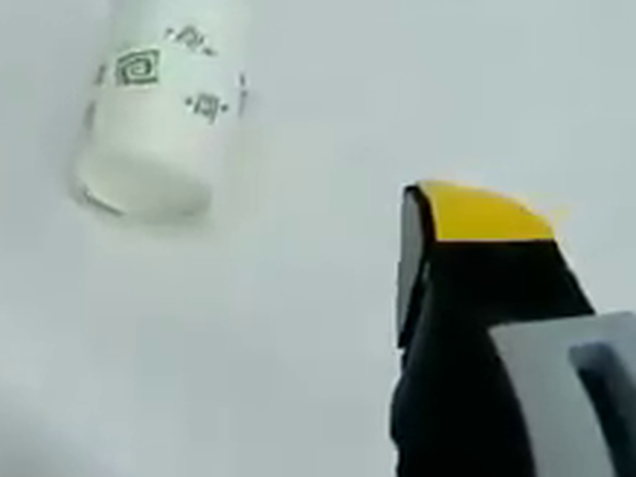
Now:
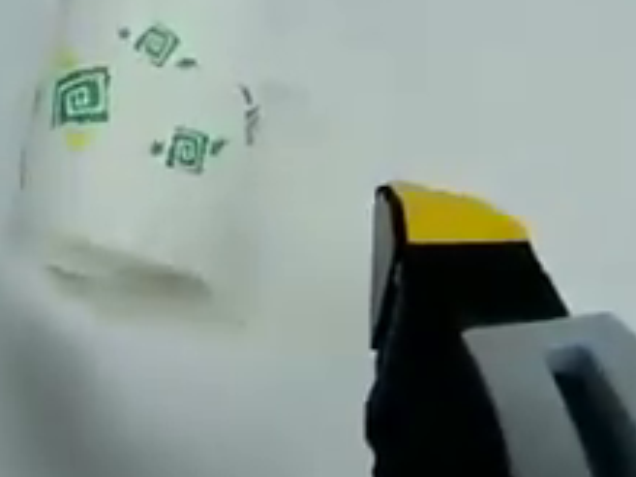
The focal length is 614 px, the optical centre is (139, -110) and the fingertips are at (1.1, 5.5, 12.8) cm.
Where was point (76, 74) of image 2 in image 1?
[135, 53]
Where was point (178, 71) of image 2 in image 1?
[202, 58]
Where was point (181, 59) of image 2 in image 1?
[204, 50]
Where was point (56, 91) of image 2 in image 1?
[118, 65]
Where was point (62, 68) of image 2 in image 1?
[122, 50]
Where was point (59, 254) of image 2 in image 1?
[105, 188]
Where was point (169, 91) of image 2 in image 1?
[197, 70]
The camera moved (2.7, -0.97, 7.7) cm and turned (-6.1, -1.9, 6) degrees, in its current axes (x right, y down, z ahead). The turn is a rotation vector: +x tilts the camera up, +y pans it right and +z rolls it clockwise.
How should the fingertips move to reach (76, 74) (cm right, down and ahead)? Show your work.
Match in image 1: (135, 53)
Lens distortion: small
Without the rotation = (135, 53) rotated by (6.1, 1.9, -6) degrees = (169, -17)
Disparity in x = 169 − 76 = 93 px
Pixels from centre = 169 − 139 = 30 px
Depth = (focal length × move right − pixels from centre × move ahead) / disparity = (614 × 2.7 − 30 × 7.7) / 93 = (1657.8 − 231) / 93 = 1426.8 / 93 = 15.3 cm
Right of the camera ≈ -1.6 cm
Down from the camera ≈ 4.8 cm
From the fingertips = (right, down, depth) − fingertips = (-1.6, 4.8, 15.3) − (1.1, 5.5, 12.8) = (-2.7, -0.7, 2.5) cm
Would the fingertips close on that exact spot? no
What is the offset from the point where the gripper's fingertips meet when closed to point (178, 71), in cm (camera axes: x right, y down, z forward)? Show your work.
Match in image 1: (202, 58)
Lens distortion: small
Without the rotation = (202, 58) rotated by (6.1, 1.9, -6) degrees = (235, -18)
Disparity in y = -18 − 71 = -89 px
Pixels from centre = -18 − (-110) = 92 px
Depth = (focal length × move down − pixels from centre × move ahead) / disparity = (614 × (-0.97) − 92 × 7.7) / (-89) = (-595.58 − 708.4) / (-89) = -1303.98 / (-89) = 14.7 cm
Right of the camera = (x − centre x) × depth / focal length = (178 − 139) × 14.7 / 614 = 0.9 cm
Down from the camera = (y − centre y) × depth / focal length = (71 − (-110)) × 14.7 / 614 = 4.3 cm
From the fingertips = (right, down, depth) − fingertips = (0.9, 4.3, 14.7) − (1.1, 5.5, 12.8) = (-0.2, -1.2, 1.9) cm
Would the fingertips close on that exact spot? no
